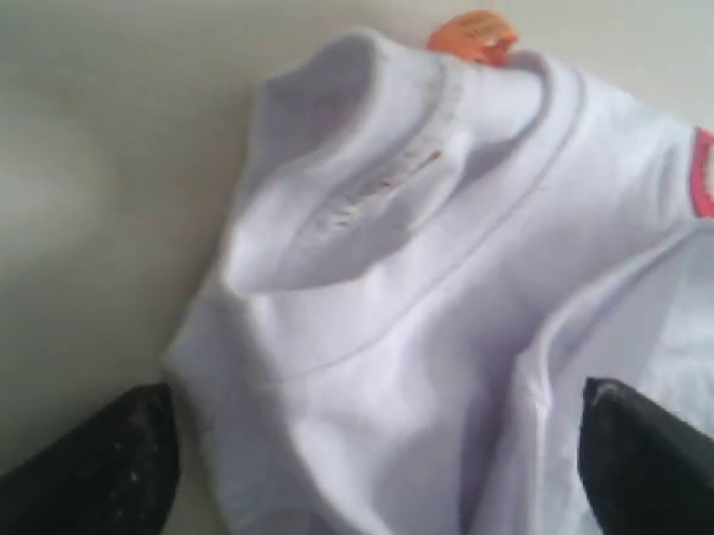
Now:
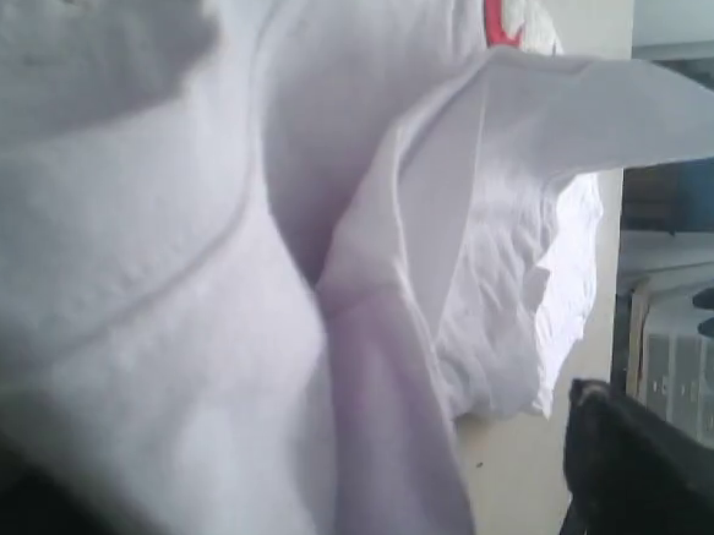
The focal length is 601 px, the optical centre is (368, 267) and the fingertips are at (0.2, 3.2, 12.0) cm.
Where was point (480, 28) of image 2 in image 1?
[684, 197]
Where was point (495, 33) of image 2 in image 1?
[700, 198]
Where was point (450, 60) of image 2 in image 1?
[655, 224]
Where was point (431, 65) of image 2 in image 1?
[633, 235]
